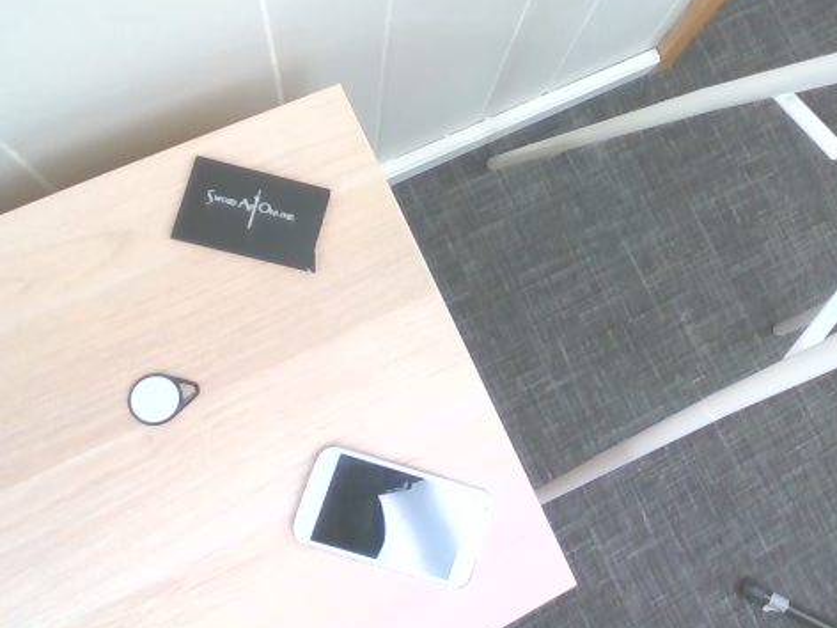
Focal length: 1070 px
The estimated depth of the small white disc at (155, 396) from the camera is 0.73m.
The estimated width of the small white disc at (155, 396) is 0.03m.
